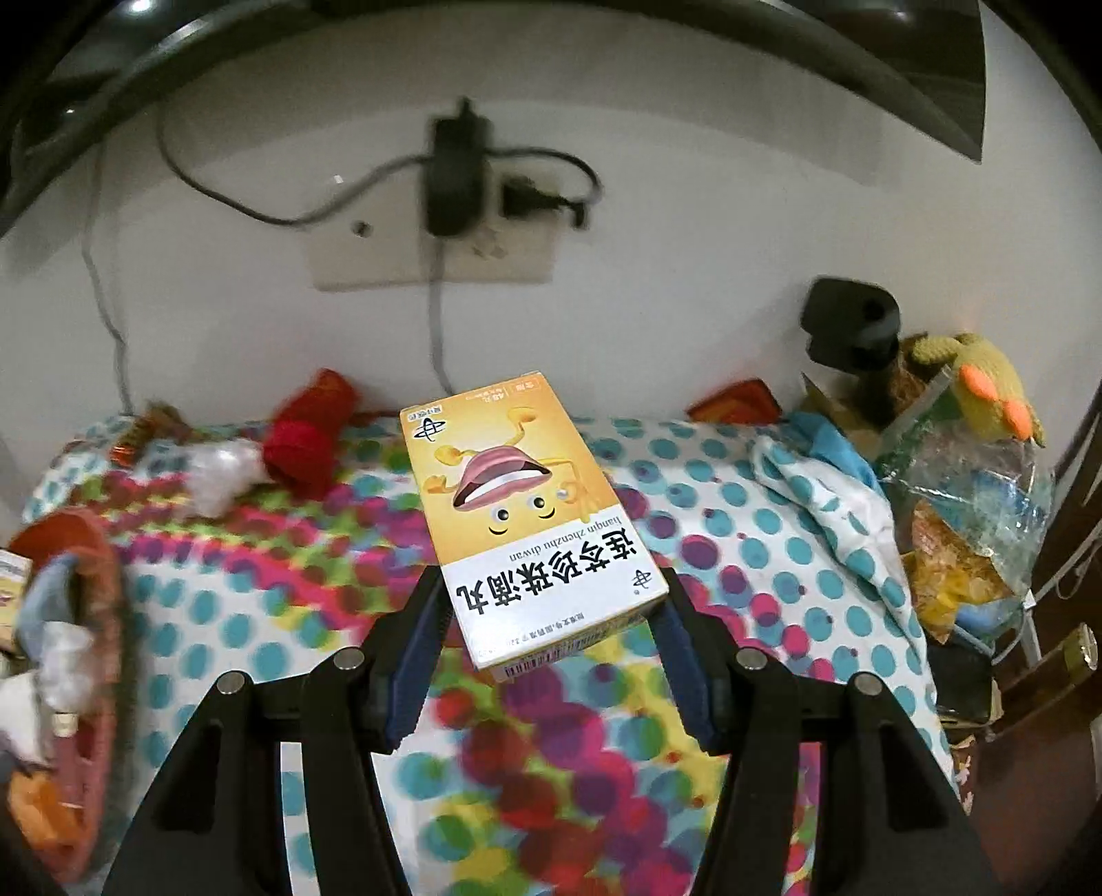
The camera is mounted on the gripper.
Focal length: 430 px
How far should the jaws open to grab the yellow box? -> 4.9 cm.
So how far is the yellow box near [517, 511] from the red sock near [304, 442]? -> 20.6 cm.
